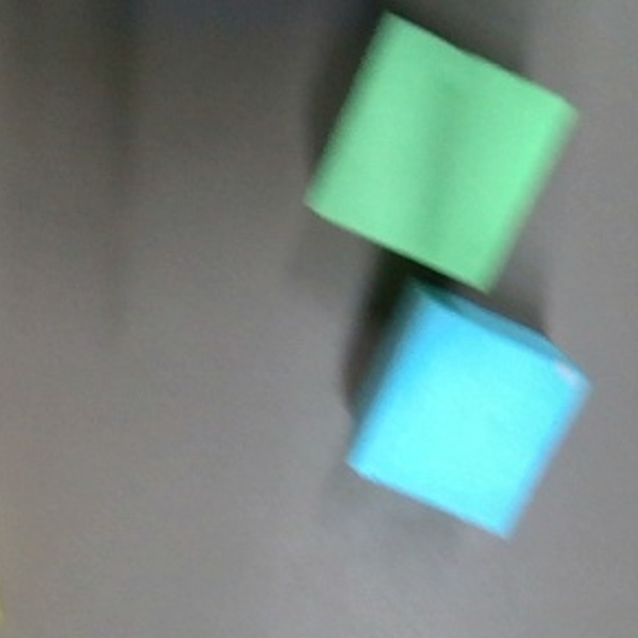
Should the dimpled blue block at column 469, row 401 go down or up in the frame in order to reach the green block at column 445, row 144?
up
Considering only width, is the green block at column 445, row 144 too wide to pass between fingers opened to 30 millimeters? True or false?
true
